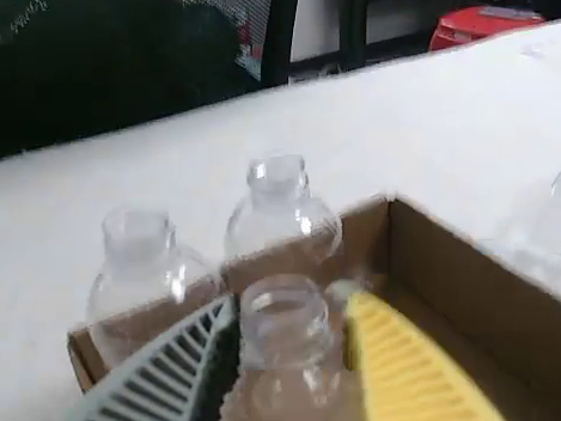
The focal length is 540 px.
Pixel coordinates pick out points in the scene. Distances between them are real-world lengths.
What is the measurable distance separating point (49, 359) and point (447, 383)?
9.80 inches

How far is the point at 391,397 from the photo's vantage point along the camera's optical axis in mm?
95

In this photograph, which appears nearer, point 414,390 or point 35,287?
point 414,390

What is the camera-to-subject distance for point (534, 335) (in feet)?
0.776

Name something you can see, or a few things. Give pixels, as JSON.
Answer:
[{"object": "dark board", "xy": [10, 7]}]

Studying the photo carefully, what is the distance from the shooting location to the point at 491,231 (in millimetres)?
325

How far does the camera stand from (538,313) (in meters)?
0.231

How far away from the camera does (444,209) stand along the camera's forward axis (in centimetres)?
34.2

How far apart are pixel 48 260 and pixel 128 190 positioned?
0.254 feet

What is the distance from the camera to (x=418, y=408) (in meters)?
0.092

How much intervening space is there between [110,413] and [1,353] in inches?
9.62

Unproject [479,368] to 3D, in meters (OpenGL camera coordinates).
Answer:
(0.094, -0.075, -0.258)

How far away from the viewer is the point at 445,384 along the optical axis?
0.318ft

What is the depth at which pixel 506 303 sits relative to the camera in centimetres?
24.4

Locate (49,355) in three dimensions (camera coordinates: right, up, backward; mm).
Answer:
(-123, -77, -291)

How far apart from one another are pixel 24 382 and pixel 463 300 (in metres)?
0.225
